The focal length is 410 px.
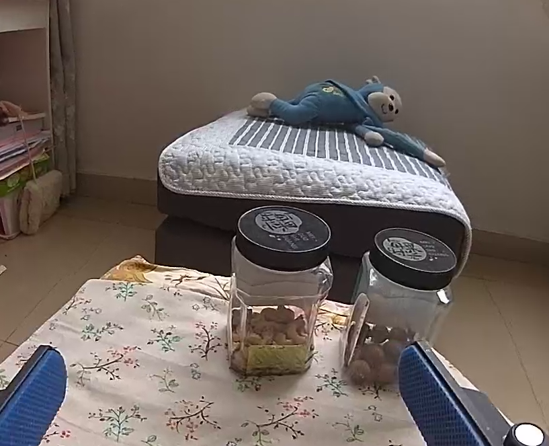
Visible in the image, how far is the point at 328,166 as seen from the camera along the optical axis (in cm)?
71.5

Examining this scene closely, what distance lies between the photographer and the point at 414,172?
74.6 cm

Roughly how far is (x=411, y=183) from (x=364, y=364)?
1.219ft

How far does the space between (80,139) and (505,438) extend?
150.0 centimetres

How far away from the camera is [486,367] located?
33.20 inches

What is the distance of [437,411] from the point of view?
0.092 m

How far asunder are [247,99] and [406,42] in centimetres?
51.7

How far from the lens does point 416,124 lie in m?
1.209

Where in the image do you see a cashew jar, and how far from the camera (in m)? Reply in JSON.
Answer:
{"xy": [279, 301], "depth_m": 0.396}

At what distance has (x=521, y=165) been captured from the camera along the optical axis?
1213 millimetres

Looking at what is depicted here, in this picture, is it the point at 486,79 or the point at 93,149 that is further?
the point at 93,149

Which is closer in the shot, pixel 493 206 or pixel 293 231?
pixel 293 231

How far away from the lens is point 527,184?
4.057ft

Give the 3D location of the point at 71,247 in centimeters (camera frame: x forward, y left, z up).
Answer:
(110.1, 58.6, -6.8)

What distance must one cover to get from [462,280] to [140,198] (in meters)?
1.098

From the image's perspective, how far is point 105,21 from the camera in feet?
3.774

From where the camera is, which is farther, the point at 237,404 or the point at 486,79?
the point at 486,79

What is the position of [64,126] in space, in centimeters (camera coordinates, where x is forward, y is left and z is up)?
(124.3, 69.8, 33.3)
